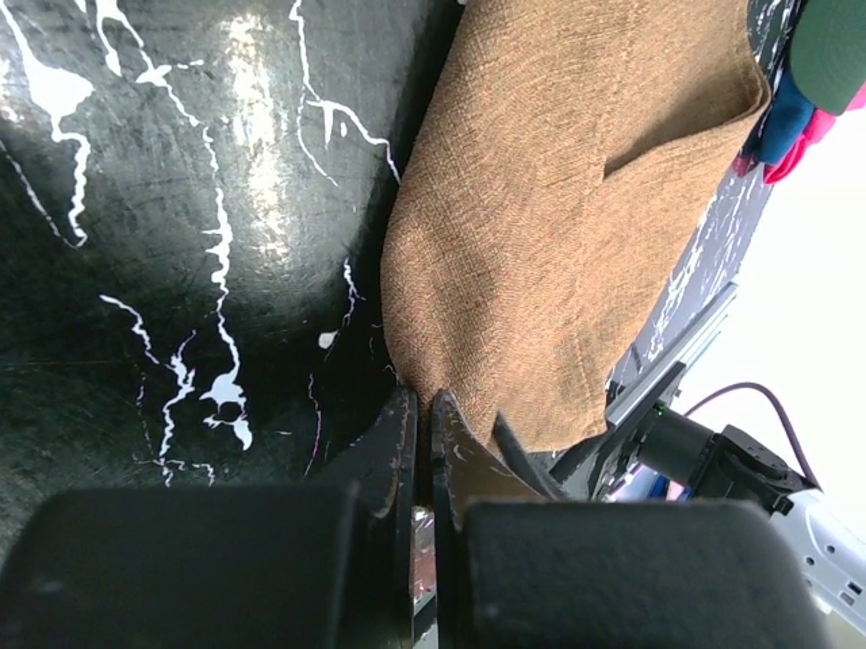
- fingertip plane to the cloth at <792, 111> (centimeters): 32.5
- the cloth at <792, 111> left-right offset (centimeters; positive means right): +28.6
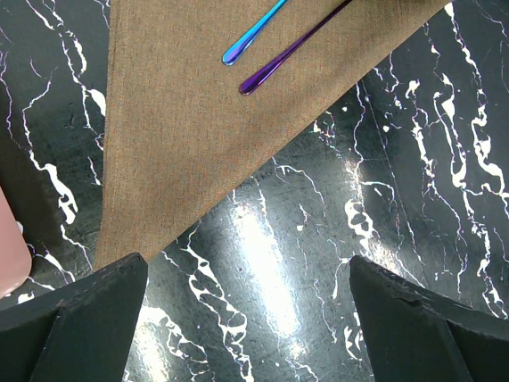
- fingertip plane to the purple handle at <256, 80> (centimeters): 22.2
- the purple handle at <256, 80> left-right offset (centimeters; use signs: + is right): +0.2
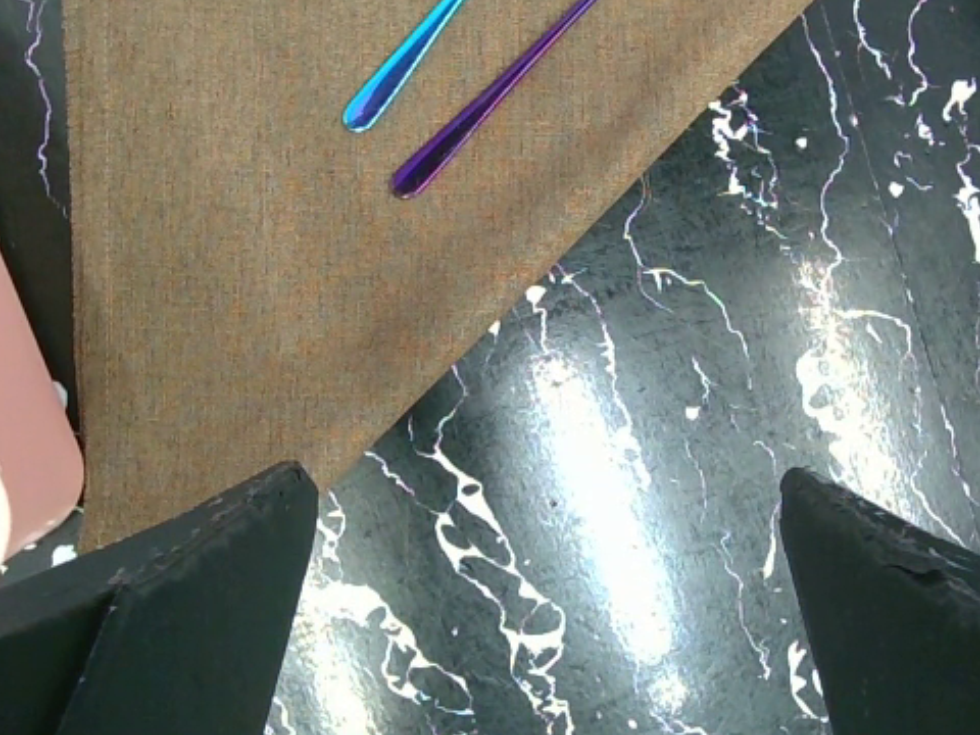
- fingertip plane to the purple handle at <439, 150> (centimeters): 18.7
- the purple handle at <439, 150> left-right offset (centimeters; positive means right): -4.7
